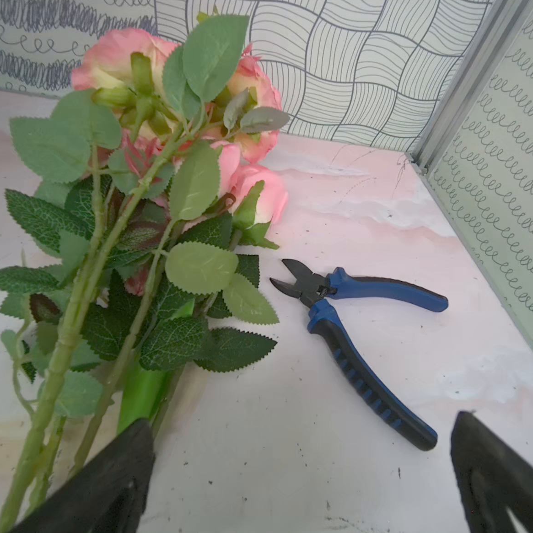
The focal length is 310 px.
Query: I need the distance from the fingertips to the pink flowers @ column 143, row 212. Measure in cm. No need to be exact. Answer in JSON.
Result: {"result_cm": 16}
